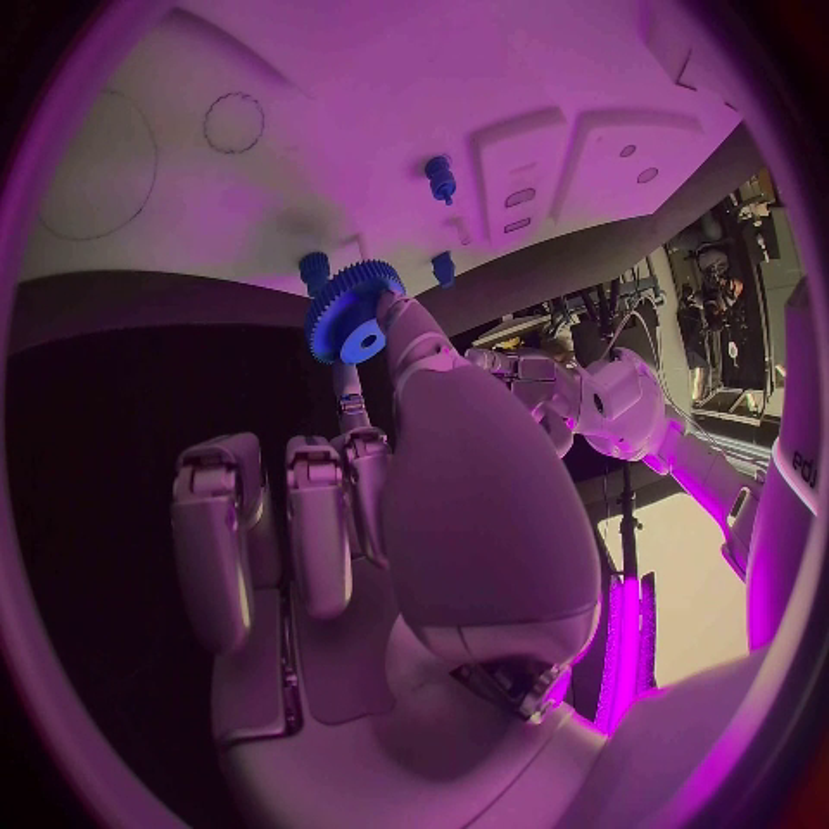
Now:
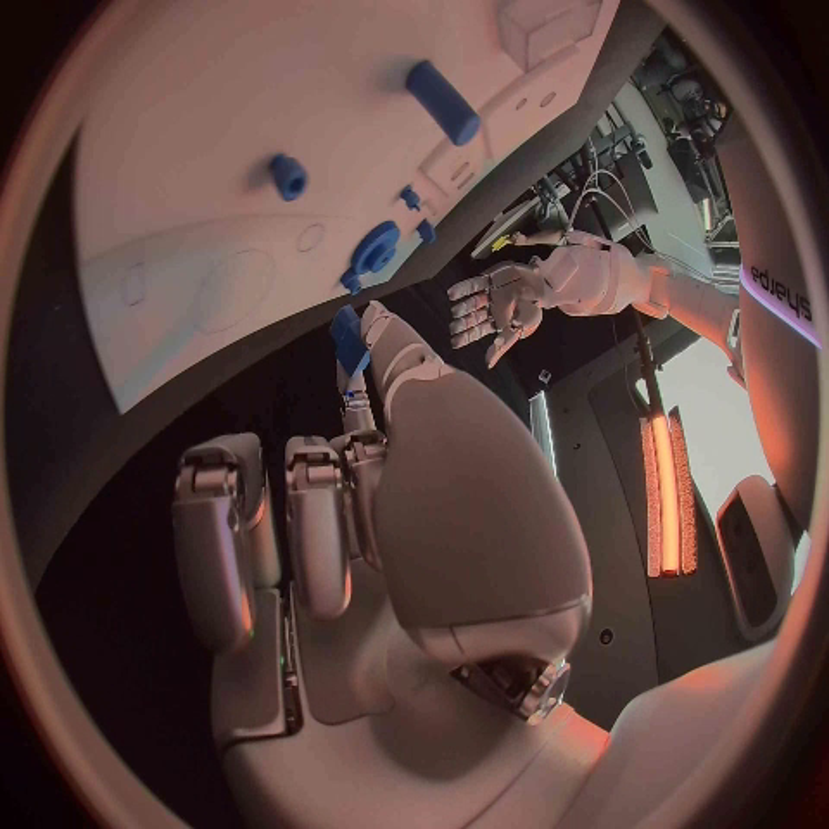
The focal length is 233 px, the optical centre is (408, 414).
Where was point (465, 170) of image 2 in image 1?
[524, 202]
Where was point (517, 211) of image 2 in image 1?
[525, 321]
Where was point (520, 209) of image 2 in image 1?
[529, 321]
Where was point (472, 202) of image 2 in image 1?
[503, 274]
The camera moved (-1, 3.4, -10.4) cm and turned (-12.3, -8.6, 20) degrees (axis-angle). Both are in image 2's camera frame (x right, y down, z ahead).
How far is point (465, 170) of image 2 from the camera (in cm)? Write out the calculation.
Match in image 1: (524, 202)
Lens distortion: too large to triangulate
Depth ≈ 19.5 cm
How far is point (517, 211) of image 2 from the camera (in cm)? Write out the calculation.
Match in image 1: (525, 321)
Lens distortion: too large to triangulate
Depth ≈ 118.6 cm
